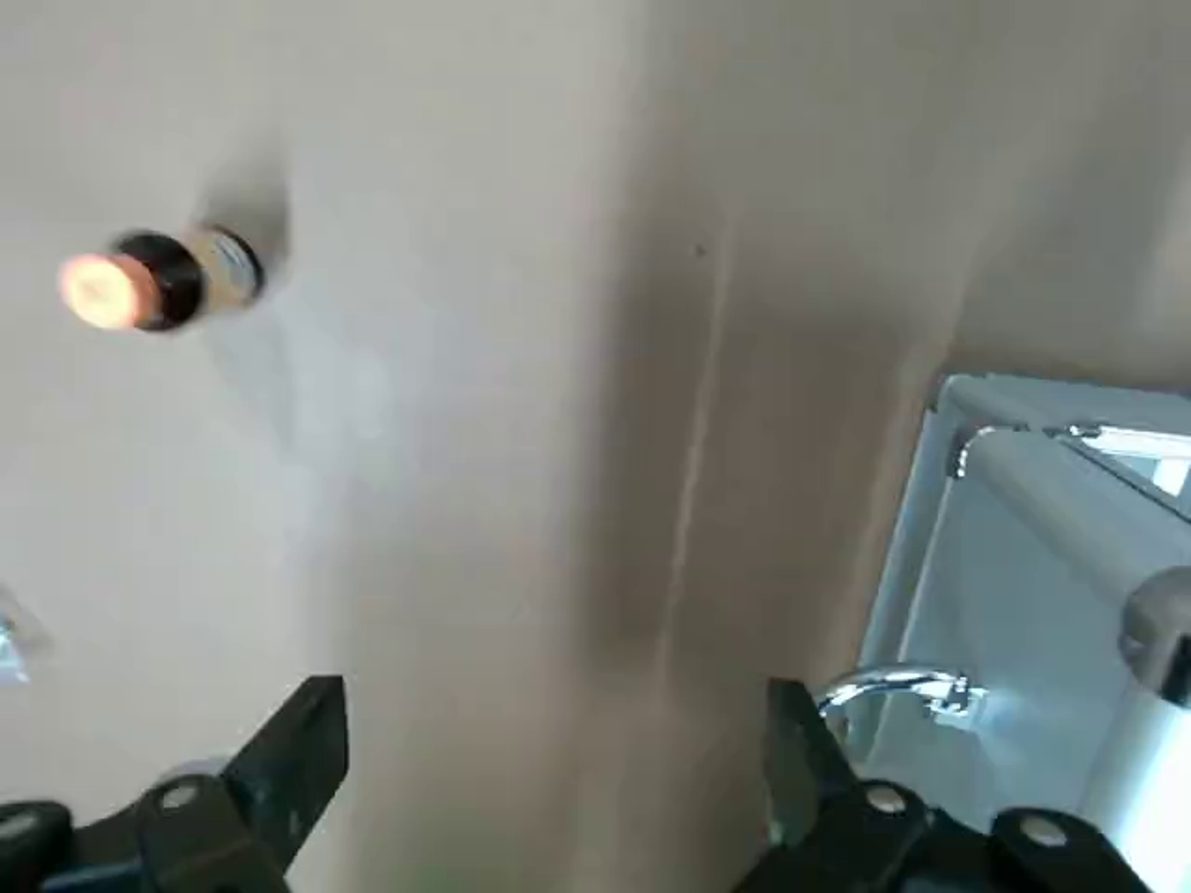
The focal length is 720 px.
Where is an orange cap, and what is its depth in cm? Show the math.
Pixel: (114, 293)
Edge pixels: (109, 255), (109, 328)
Apparent size = 328 - 255 = 73 px
Physical size: about 2.9 cm
Depth = focal length * physical size / apparent size = 720 * 2.9 / 73 = 28.6 cm
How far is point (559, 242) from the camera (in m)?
0.375
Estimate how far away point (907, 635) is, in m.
0.310
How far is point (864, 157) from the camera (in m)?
0.361
